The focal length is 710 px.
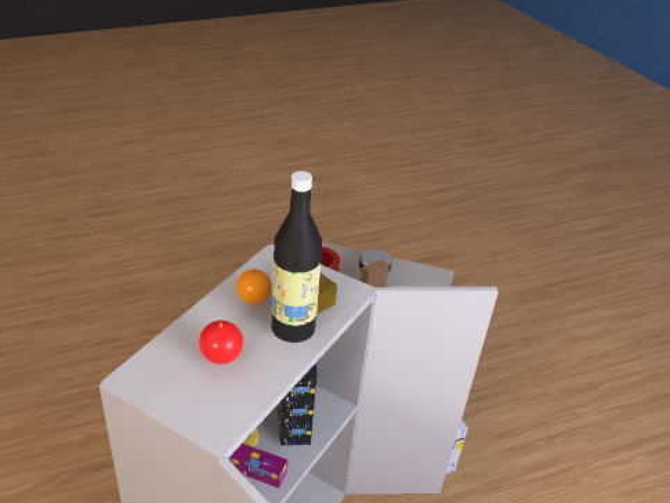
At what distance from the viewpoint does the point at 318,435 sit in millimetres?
1430

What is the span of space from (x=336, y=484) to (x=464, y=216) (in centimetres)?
136.4

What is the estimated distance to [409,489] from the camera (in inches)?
67.32

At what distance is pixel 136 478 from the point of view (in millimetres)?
1179

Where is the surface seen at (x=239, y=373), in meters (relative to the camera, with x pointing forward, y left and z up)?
(1.129, 0.154, -0.198)

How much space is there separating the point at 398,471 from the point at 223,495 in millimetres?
730

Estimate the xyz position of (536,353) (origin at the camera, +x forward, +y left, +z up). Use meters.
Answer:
(2.170, -0.597, -0.305)

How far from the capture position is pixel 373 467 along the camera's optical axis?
164.6 cm

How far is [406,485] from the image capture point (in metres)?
1.699

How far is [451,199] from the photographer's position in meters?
2.850

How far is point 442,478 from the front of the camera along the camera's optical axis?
1694 mm

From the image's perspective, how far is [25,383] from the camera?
6.211ft

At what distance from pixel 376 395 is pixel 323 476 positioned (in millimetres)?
329
